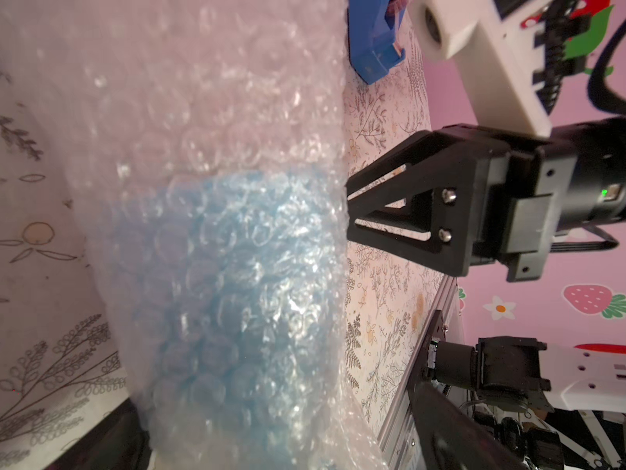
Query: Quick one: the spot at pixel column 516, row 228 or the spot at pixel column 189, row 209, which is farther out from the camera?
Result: the spot at pixel column 516, row 228
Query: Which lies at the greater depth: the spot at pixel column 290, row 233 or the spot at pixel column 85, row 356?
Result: the spot at pixel column 85, row 356
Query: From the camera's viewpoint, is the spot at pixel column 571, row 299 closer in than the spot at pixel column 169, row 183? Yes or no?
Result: no
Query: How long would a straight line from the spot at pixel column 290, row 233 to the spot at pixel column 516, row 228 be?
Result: approximately 11.4 cm
